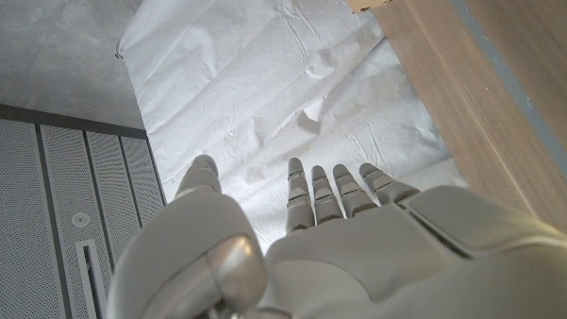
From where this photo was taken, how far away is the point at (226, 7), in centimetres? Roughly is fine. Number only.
73
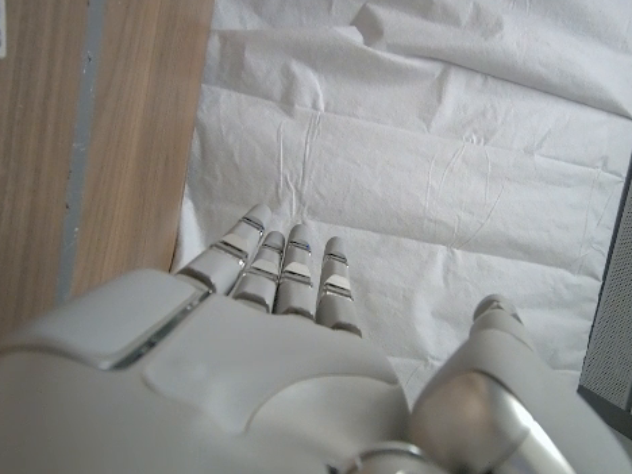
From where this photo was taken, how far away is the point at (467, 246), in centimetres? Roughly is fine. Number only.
56
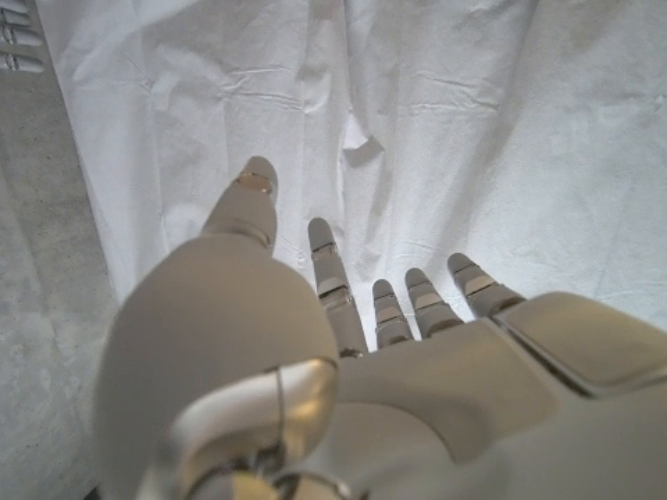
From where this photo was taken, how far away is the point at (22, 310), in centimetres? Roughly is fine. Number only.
83
